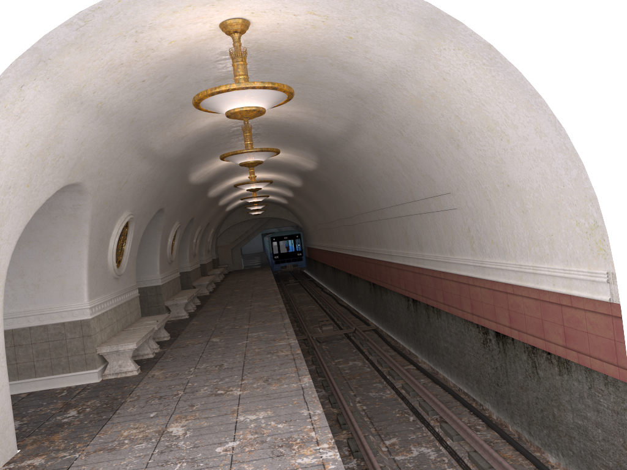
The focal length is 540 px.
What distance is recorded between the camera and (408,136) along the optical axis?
7.54 metres

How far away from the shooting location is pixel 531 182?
17.7ft

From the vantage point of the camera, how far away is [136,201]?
1015 centimetres

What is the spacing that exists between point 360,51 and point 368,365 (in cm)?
766

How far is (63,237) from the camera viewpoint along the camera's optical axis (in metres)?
8.02

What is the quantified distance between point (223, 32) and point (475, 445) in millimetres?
5498

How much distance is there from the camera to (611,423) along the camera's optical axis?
16.4 feet

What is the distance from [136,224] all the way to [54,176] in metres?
4.92

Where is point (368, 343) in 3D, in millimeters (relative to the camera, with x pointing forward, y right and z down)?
(12821, 1308, 2566)

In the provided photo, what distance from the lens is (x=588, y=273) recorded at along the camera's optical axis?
486 centimetres

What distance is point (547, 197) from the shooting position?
522 cm

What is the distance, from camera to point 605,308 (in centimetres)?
472

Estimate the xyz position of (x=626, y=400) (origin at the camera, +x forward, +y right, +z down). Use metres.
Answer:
(4.74, 2.73, 1.44)

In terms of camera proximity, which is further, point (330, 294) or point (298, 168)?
point (330, 294)

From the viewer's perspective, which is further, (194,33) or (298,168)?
(298,168)

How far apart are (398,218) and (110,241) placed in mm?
5414

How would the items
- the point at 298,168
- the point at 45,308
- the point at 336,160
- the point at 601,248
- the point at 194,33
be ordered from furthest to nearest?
the point at 298,168, the point at 336,160, the point at 45,308, the point at 194,33, the point at 601,248

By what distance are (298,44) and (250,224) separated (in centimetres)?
2813

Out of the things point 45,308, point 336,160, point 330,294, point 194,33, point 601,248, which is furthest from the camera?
point 330,294

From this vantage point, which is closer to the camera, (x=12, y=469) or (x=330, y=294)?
(x=12, y=469)

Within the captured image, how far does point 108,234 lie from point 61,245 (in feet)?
3.48

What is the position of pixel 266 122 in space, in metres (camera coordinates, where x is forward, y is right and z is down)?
(10.08, -0.87, -2.10)

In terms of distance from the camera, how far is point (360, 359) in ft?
40.4
